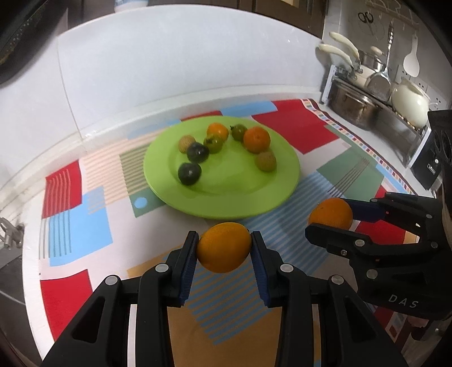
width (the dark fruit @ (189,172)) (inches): 1.1
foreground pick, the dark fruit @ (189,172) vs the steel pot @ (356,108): dark fruit
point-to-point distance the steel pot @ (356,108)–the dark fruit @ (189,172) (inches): 22.1
